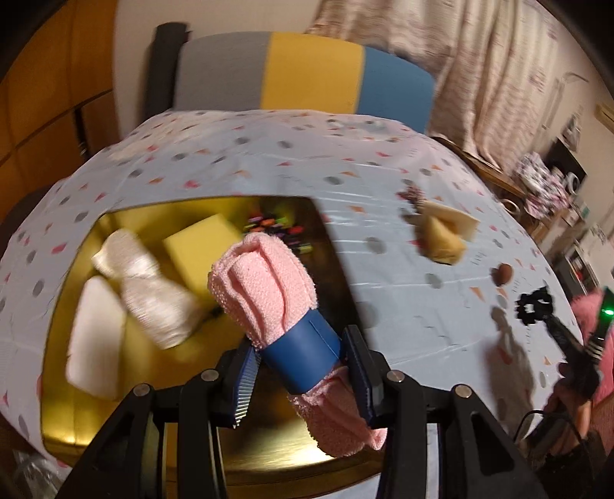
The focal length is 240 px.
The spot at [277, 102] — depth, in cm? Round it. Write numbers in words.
Seventy-seven centimetres.
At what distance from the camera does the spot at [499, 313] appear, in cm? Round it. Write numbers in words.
Twenty-eight centimetres.
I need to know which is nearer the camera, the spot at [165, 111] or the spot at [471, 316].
The spot at [471, 316].
